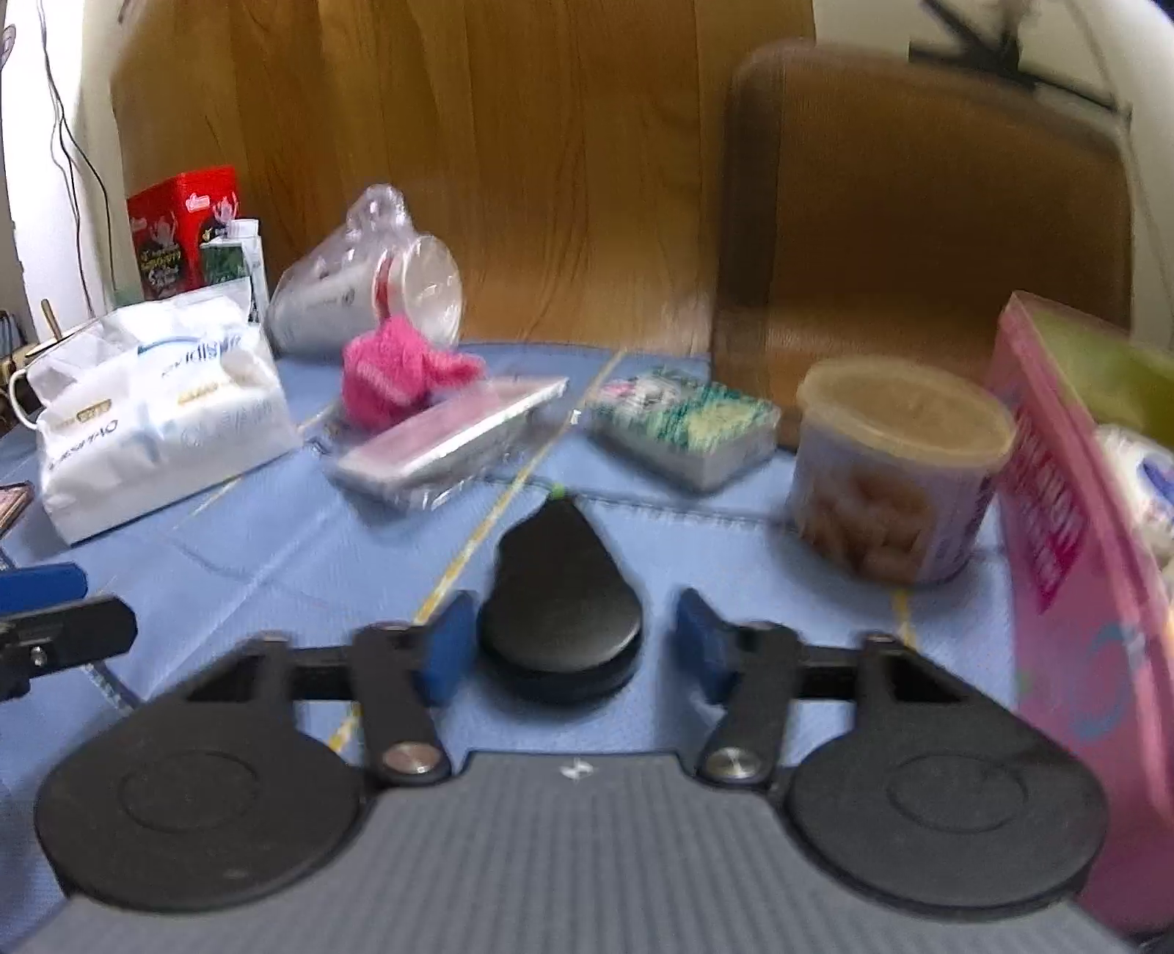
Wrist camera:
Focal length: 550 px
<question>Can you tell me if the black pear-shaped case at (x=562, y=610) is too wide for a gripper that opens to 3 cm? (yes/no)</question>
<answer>yes</answer>
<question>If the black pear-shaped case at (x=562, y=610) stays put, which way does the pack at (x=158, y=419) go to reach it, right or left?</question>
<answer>right</answer>
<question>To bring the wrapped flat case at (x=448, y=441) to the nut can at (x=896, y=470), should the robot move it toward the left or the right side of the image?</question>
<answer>right</answer>
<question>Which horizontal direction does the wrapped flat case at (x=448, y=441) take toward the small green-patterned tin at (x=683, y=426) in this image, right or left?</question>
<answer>right</answer>
